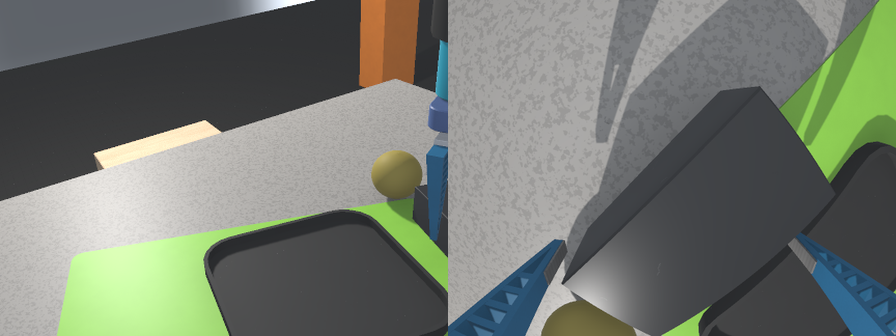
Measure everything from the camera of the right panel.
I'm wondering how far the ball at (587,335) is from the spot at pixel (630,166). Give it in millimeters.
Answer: Approximately 100 mm.
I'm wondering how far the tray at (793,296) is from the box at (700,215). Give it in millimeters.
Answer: Approximately 152 mm.
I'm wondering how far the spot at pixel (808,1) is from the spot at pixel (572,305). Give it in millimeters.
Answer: Approximately 240 mm.
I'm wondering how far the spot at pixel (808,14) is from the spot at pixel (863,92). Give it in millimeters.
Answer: Approximately 64 mm.
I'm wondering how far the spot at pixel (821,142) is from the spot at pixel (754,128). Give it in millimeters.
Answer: Approximately 87 mm.
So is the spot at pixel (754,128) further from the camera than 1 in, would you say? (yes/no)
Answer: Yes.
